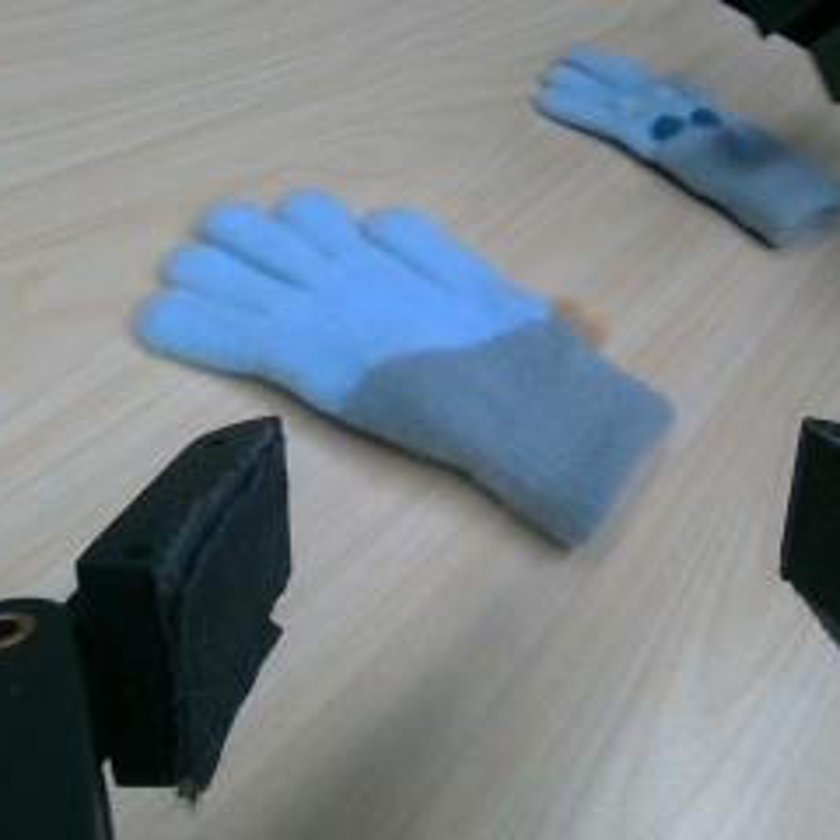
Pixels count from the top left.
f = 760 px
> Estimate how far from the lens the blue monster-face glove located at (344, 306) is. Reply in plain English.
The distance between the lens and the blue monster-face glove located at (344, 306) is 19.8 cm.
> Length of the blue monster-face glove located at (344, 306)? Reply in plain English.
The true length of the blue monster-face glove located at (344, 306), not its pixel size, is 13.1 cm.
